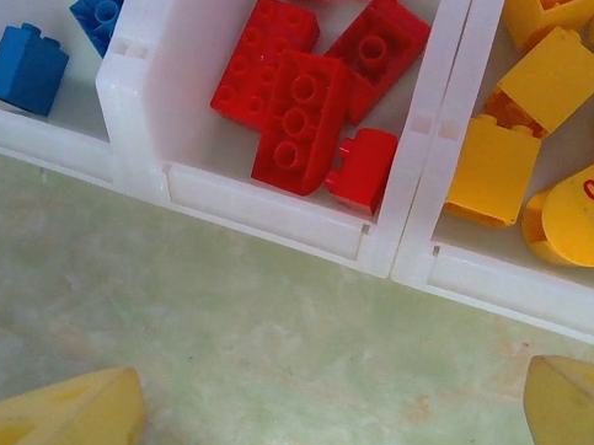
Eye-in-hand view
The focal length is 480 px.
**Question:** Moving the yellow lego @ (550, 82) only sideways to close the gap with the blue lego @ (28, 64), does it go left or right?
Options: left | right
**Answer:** left

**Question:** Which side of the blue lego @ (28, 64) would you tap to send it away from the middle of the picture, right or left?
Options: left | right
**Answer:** right

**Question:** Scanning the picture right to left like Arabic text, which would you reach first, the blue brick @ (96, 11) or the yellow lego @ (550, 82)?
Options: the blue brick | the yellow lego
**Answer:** the yellow lego

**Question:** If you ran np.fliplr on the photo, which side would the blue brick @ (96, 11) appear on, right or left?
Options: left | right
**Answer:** right

